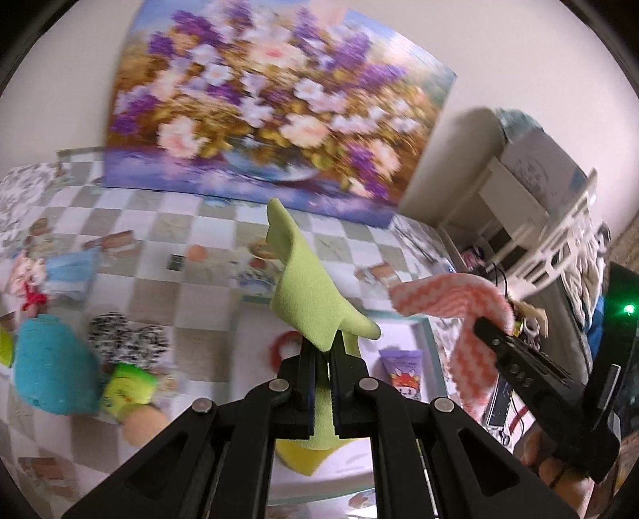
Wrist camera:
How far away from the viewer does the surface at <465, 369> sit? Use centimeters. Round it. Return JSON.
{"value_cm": 18}
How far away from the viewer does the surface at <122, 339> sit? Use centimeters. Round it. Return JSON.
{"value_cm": 18}
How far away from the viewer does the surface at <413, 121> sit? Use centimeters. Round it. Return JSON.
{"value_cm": 38}
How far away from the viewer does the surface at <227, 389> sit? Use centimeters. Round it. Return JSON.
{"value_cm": 23}
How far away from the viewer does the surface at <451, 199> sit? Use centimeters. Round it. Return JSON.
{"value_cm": 62}
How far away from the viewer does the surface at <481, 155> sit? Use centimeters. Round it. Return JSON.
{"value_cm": 51}
